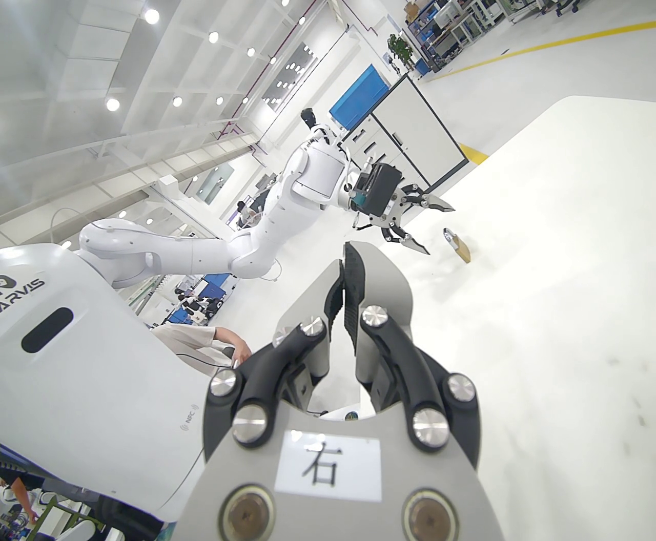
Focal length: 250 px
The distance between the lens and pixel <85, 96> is 289 cm.
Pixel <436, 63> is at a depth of 527 cm.
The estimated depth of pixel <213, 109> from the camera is 552 cm.
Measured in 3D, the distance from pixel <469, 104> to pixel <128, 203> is 620 cm.
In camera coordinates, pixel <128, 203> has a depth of 466 cm.
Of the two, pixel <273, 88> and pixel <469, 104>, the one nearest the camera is pixel <469, 104>.
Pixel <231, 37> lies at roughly 426 cm from the camera.
